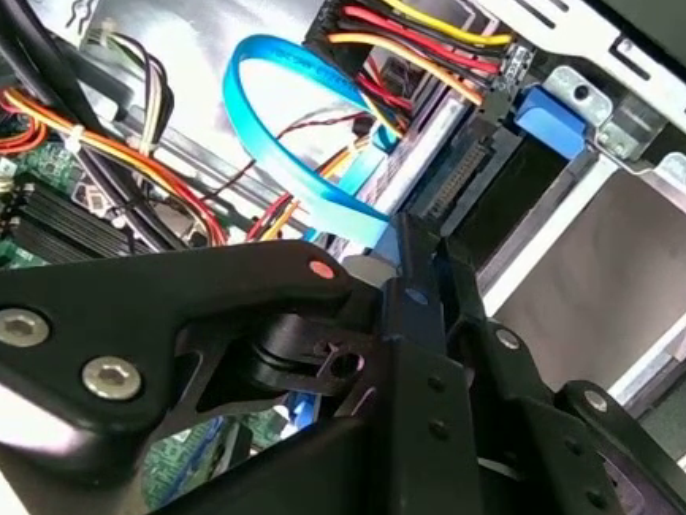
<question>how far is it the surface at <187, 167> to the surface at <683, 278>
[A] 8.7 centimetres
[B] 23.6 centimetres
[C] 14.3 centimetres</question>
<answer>B</answer>
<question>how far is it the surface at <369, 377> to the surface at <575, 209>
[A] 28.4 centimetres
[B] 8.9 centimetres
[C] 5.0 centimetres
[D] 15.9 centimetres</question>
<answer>B</answer>
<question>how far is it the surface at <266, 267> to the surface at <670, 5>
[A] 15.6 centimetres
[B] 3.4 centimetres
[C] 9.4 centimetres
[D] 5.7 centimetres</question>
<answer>C</answer>
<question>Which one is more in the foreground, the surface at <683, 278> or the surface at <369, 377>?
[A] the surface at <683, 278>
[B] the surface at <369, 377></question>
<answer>B</answer>
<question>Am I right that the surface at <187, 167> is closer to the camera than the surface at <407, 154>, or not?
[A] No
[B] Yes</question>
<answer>A</answer>
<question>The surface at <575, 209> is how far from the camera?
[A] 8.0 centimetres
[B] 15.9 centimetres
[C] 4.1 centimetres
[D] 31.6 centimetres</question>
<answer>B</answer>
